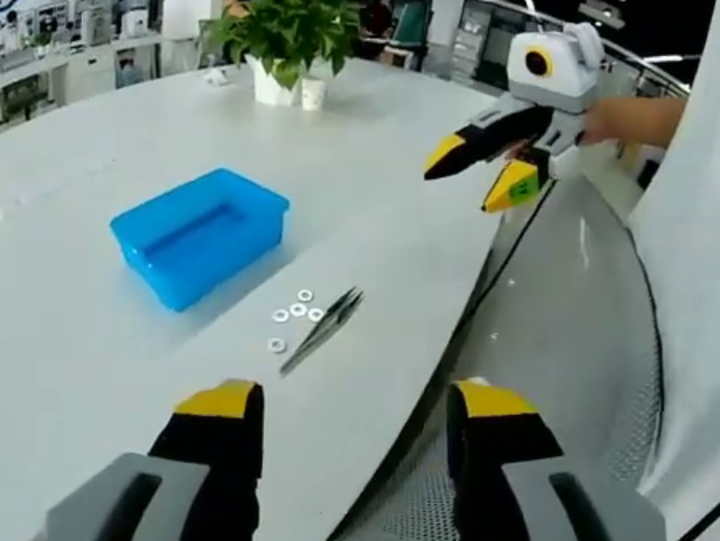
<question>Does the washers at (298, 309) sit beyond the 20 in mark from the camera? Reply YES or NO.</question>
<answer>NO</answer>
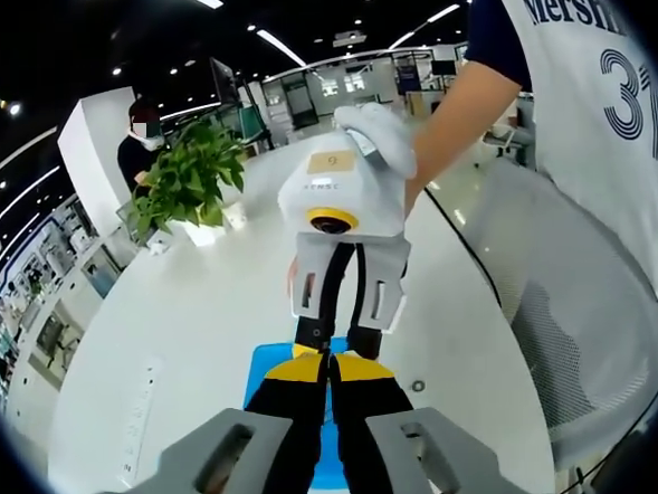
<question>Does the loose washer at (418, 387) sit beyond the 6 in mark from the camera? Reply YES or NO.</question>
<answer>YES</answer>
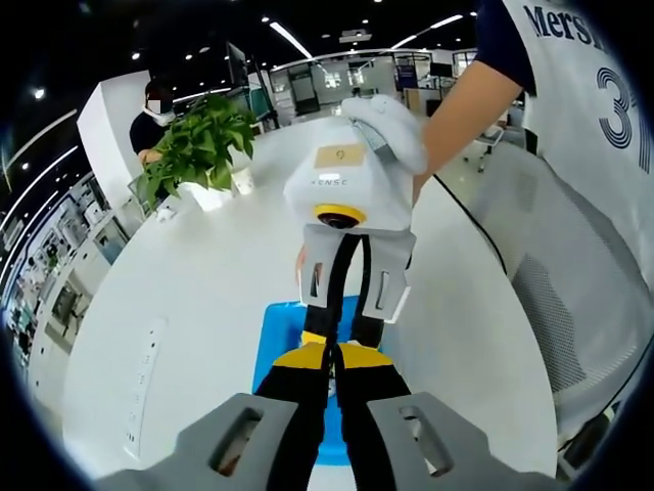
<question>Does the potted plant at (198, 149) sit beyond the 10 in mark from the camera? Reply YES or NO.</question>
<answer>YES</answer>
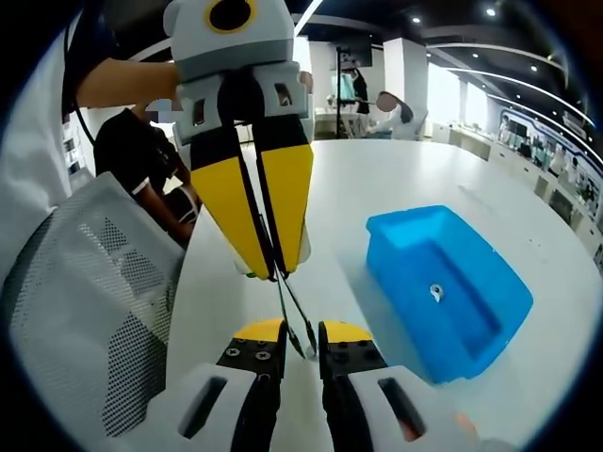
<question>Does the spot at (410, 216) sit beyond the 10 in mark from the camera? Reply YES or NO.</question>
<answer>NO</answer>
